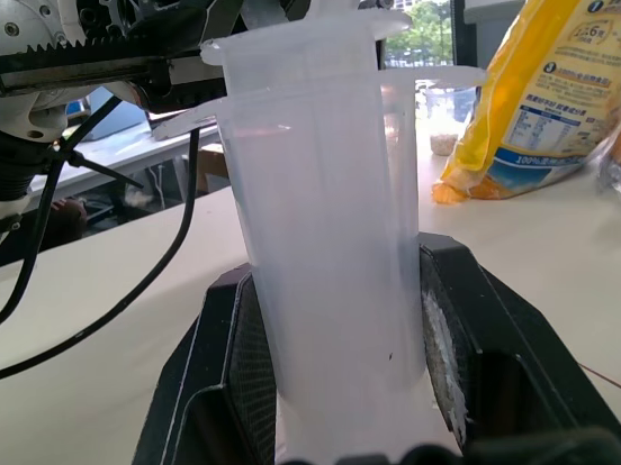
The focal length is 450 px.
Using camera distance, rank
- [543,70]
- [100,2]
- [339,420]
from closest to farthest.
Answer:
[339,420] → [100,2] → [543,70]

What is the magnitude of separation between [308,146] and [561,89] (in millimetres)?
388

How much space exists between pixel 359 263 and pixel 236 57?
4.1 cm

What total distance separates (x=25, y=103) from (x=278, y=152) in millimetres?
184

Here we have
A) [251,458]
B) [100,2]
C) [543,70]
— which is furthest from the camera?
[543,70]

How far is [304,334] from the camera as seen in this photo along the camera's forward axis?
84 millimetres

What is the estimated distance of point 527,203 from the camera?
0.41 metres

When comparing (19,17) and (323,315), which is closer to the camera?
(323,315)

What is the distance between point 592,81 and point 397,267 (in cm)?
38.8

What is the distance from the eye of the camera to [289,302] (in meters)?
0.08

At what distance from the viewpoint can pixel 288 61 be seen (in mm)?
74

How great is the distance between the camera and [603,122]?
0.40 metres

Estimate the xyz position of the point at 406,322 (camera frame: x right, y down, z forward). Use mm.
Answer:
(18, 17, 86)

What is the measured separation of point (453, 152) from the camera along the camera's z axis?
45.1cm

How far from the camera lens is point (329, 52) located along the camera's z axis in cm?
7.3

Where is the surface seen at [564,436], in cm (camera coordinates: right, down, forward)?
(3.4, 2.7, 5.9)

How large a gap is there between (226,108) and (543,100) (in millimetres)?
392

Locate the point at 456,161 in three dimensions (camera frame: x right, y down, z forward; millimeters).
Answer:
(143, -70, 446)

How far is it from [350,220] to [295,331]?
24 millimetres

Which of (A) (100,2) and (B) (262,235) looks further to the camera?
(A) (100,2)

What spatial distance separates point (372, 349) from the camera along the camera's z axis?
3.33 inches

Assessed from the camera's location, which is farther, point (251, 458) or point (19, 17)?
point (19, 17)

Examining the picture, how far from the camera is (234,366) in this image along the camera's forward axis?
0.06 metres
